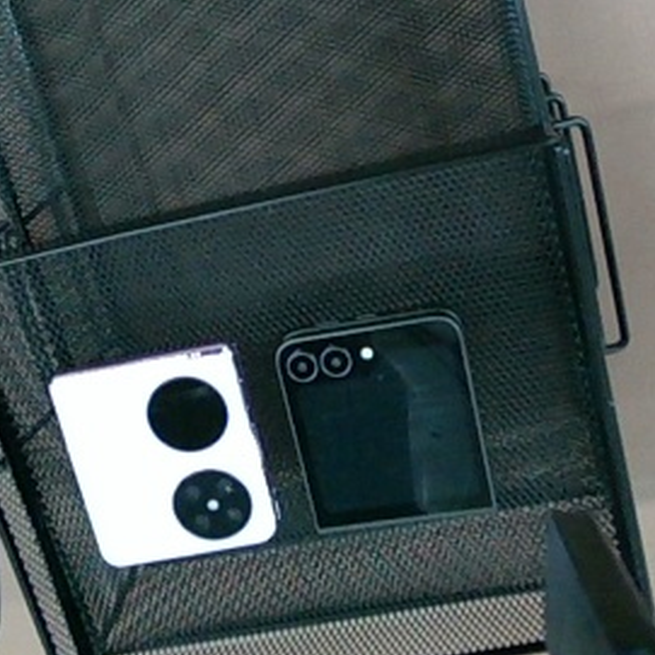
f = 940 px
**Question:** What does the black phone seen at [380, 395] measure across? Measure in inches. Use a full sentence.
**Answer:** Width-wise, the black phone seen at [380, 395] comes in at 2.7in.

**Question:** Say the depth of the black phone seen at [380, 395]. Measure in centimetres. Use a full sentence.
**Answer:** The black phone seen at [380, 395] sits 35.2cm from the camera.

